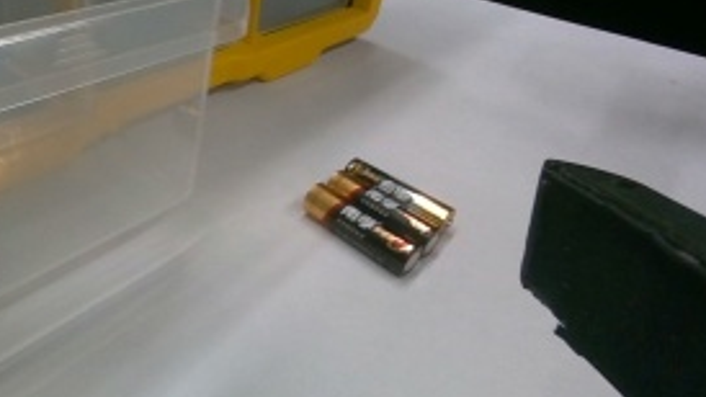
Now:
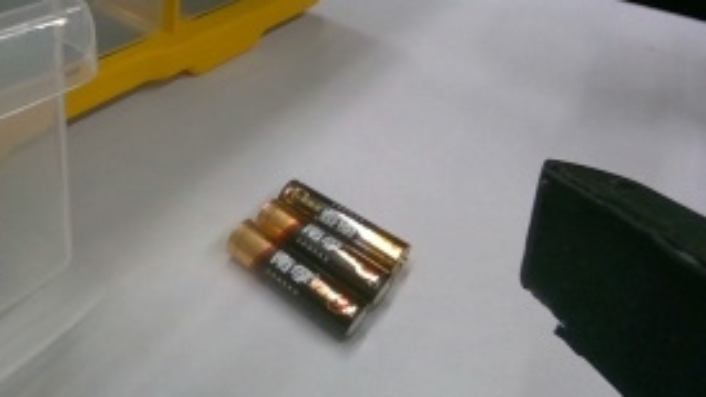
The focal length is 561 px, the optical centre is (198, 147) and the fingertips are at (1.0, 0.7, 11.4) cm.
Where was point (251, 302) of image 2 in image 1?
[324, 245]
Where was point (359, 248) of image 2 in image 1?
[412, 209]
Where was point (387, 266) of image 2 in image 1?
[436, 223]
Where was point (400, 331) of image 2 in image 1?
[447, 273]
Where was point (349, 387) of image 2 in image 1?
[406, 309]
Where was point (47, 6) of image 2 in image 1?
out of view
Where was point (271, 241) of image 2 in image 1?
[341, 198]
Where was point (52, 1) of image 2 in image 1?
out of view
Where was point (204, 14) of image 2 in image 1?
[271, 31]
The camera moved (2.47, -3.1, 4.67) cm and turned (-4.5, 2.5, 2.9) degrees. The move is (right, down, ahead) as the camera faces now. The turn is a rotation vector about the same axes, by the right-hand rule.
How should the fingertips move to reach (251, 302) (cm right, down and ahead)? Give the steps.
Match in image 1: (324, 245)
Lens distortion: small
With the camera's turn undone = (324, 245) rotated by (4.5, -2.5, -2.9) degrees = (301, 194)
Parallax in y = 194 - 302 = -108 px
Pixels from centre = 194 - 147 = 47 px
Depth = (focal length * move down - pixels from centre * move ahead) / parallax = (561 * (-3.1) - 47 * 4.67) / (-108) = (-1739.1 - 219.49) / (-108) = -1958.59 / (-108) = 18.1 cm
Right of the camera = (x - centre x) * depth / focal length = (251 - 198) * 18.1 / 561 = 1.7 cm
Down from the camera = (y - centre y) * depth / focal length = (302 - 147) * 18.1 / 561 = 5.0 cm
From the fingertips = (right, down, depth) - fingertips = (1.7, 5.0, 18.1) - (1.0, 0.7, 11.4) = (0.7, 4.3, 6.7) cm
Is that point where the fingertips would close? no
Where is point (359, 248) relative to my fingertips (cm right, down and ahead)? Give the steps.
Match in image 1: (412, 209)
Lens distortion: small
With the camera's turn undone = (412, 209) rotated by (4.5, -2.5, -2.9) degrees = (385, 154)
Parallax in y = 154 - 248 = -94 px
Pixels from centre = 154 - 147 = 7 px
Depth = (focal length * move down - pixels from centre * move ahead) / parallax = (561 * (-3.1) - 7 * 4.67) / (-94) = (-1739.1 - 32.69) / (-94) = -1771.79 / (-94) = 18.8 cm
Right of the camera = (x - centre x) * depth / focal length = (359 - 198) * 18.8 / 561 = 5.4 cm
Down from the camera = (y - centre y) * depth / focal length = (248 - 147) * 18.8 / 561 = 3.4 cm
From the fingertips = (right, down, depth) - fingertips = (5.4, 3.4, 18.8) - (1.0, 0.7, 11.4) = (4.4, 2.7, 7.4) cm
Is that point where the fingertips would close? no
